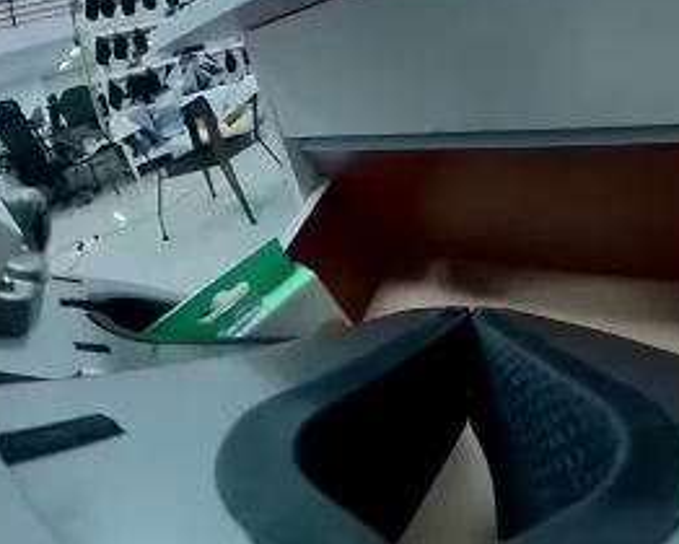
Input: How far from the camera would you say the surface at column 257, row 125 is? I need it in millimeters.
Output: The camera is 2197 mm from the surface at column 257, row 125.
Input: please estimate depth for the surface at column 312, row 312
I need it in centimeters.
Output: 18.4 cm, roughly.
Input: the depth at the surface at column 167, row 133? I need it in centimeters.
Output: 167.3 cm from the camera.
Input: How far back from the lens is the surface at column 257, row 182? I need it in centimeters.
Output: 254.7 cm from the camera.
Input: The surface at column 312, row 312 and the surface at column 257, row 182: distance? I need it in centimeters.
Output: approx 248.3 cm
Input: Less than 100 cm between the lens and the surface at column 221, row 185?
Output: No.
